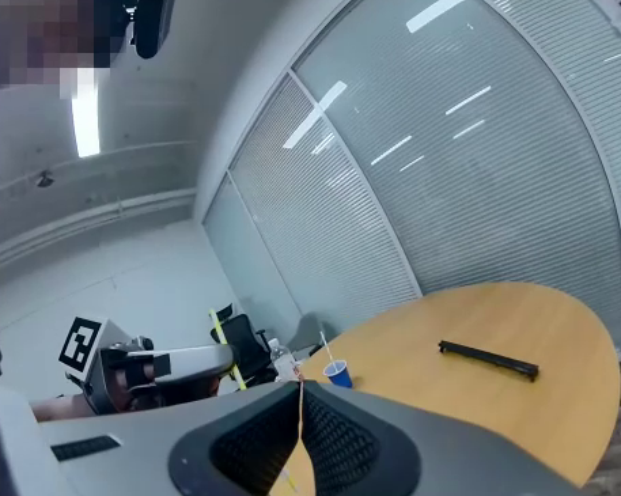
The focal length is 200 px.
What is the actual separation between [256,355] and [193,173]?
259.5cm

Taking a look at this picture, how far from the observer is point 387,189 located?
108.2 cm

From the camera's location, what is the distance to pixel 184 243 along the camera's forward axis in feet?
8.849

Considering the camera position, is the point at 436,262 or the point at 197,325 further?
the point at 197,325

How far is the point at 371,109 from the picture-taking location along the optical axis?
101.1 centimetres

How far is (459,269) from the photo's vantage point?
3.006 ft

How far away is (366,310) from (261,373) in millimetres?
1914

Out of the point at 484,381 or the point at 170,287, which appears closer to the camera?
the point at 484,381

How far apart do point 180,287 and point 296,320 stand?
1726mm

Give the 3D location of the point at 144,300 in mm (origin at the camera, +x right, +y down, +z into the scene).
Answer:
(-2132, 608, 2137)

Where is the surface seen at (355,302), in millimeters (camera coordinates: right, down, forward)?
(322, 382, 1407)

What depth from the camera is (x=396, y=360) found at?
0.542 meters

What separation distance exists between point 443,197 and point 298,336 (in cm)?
147.9

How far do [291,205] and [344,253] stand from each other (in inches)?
21.99

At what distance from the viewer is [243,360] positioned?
2278mm

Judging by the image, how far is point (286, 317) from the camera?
6.672 feet

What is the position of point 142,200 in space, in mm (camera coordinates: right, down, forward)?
(-2045, -656, 2113)

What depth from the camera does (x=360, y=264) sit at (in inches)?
51.39

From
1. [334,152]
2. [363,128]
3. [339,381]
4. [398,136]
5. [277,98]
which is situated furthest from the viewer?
[277,98]

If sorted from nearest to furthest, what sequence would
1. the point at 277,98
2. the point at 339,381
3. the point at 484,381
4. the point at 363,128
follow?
the point at 484,381 → the point at 339,381 → the point at 363,128 → the point at 277,98

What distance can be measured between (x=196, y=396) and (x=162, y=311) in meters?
2.800

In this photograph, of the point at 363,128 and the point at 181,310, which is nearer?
the point at 363,128

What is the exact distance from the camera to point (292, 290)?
184.3 centimetres
